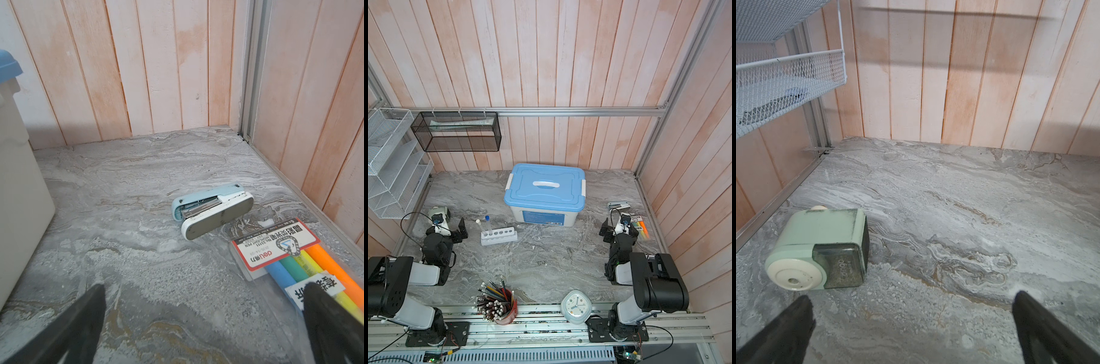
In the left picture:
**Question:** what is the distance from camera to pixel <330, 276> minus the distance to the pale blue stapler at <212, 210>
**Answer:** -6.7 cm

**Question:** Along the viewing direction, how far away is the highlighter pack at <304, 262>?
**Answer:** 19.4 cm

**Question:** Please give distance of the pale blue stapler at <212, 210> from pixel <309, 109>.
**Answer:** 24.8 cm

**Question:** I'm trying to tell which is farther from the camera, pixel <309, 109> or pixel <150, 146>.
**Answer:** pixel <150, 146>

